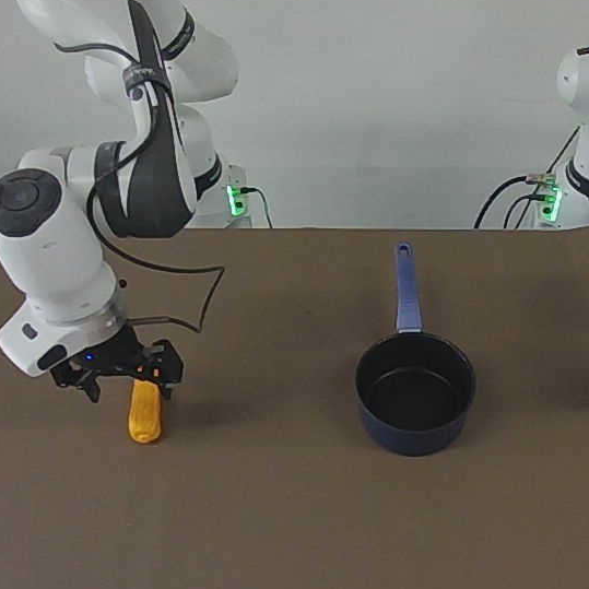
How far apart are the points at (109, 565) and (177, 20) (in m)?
0.808
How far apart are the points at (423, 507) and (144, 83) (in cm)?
62.2
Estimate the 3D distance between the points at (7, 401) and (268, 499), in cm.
43.8
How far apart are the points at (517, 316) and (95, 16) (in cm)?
74.0
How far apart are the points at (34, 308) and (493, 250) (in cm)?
78.3
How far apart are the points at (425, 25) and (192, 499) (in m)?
1.239
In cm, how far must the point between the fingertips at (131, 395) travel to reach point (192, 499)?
16.7
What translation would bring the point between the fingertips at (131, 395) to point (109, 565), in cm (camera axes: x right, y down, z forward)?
-2.1, 22.0, -2.0
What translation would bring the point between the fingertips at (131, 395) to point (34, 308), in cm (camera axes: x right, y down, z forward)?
-2.4, -10.2, -20.3
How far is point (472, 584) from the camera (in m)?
0.862
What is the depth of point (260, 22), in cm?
157.0
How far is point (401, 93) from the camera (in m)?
1.742
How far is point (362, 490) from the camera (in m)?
0.938
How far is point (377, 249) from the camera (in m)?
1.213
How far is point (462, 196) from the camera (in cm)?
202.1
